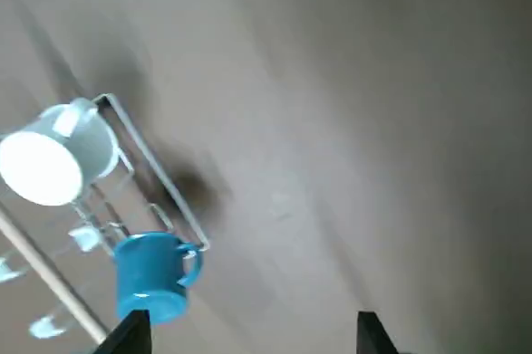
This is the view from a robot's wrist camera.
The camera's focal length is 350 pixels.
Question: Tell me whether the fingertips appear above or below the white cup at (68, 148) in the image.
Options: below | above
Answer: below

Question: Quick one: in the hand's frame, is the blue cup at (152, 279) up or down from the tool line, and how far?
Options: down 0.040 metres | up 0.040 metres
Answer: down 0.040 metres

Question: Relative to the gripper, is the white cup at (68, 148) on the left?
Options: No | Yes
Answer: Yes

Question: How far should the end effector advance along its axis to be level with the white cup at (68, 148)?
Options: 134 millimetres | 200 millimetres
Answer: 134 millimetres

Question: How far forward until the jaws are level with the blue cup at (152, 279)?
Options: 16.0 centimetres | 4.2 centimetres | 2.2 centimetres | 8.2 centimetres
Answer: 16.0 centimetres

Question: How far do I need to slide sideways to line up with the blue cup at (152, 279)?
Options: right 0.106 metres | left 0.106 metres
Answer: left 0.106 metres

